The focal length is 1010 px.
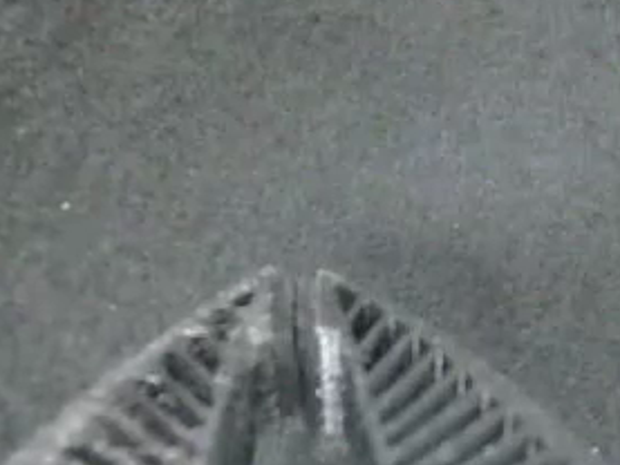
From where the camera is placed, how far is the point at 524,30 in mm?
164

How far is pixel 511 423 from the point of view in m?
0.099

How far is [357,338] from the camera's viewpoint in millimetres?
121

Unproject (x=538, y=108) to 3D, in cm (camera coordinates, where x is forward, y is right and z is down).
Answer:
(16.3, 3.7, -2.0)

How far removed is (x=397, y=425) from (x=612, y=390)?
2.75 inches

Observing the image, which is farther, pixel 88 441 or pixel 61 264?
pixel 61 264

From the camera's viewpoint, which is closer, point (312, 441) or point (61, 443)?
point (61, 443)

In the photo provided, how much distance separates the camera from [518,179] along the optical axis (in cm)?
16.1

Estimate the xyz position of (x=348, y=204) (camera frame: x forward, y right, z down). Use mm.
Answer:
(157, 6, -4)

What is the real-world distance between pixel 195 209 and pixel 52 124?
0.024 m

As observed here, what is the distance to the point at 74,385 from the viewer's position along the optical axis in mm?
148

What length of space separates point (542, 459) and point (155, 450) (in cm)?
3.5

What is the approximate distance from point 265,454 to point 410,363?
4.5 centimetres

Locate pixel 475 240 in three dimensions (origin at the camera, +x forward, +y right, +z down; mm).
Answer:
(159, 26, 1)

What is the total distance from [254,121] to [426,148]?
0.090 ft

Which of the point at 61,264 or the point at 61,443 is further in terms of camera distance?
the point at 61,264

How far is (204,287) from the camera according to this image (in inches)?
6.00

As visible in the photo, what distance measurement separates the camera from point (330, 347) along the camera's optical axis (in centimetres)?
11.8

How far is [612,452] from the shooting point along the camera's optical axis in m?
0.158

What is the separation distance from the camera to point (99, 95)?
0.505 feet

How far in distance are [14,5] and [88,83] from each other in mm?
16
